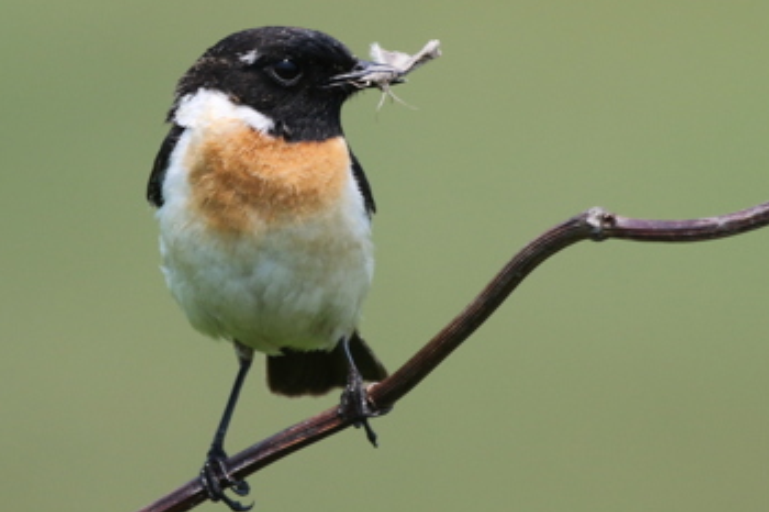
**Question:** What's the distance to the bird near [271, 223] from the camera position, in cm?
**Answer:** 61.8 cm.

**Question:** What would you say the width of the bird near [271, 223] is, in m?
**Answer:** 0.052 m.

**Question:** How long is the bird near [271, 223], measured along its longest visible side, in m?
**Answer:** 0.115 m.

